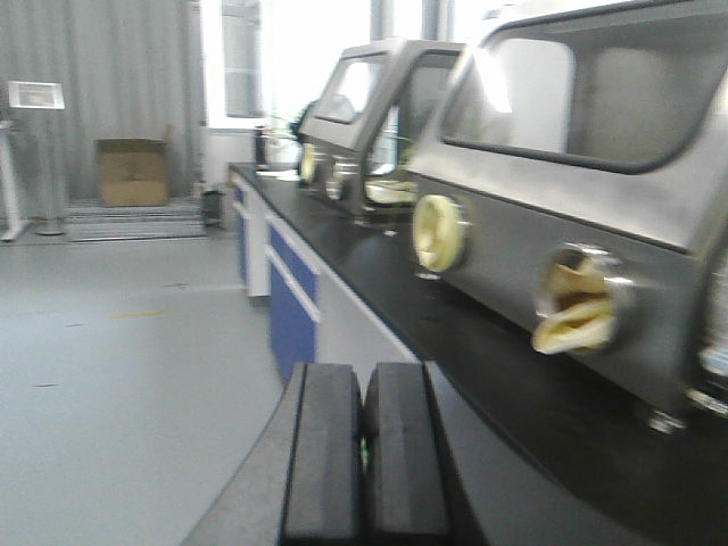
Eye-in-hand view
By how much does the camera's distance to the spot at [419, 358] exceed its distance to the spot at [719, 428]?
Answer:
It's 0.17 m deeper.
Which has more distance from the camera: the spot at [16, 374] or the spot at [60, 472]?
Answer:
The farther one is the spot at [16, 374].
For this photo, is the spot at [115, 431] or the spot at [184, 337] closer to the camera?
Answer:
The nearer one is the spot at [115, 431].
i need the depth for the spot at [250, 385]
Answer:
Roughly 2.22 m from the viewpoint.
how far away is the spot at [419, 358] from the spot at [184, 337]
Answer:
Best guess: 2.00 m.
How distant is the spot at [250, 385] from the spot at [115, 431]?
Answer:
approx 0.51 m
